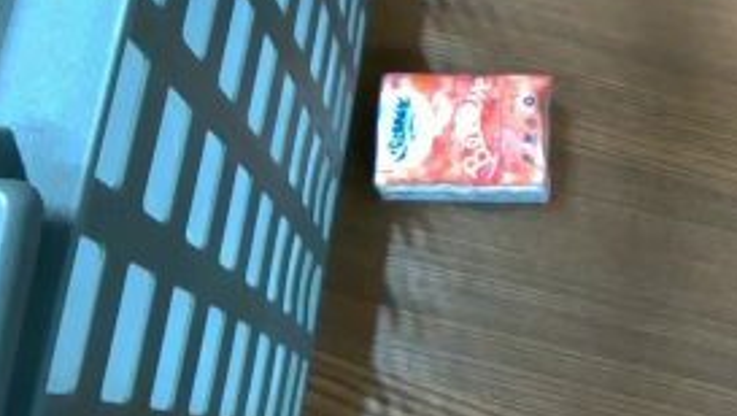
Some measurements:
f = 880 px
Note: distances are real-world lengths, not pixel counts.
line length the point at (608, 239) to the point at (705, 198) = 46mm
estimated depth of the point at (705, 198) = 365mm
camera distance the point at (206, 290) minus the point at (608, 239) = -160mm
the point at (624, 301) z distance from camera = 360mm
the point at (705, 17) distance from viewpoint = 390mm
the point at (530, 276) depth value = 372mm
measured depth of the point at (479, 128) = 365mm
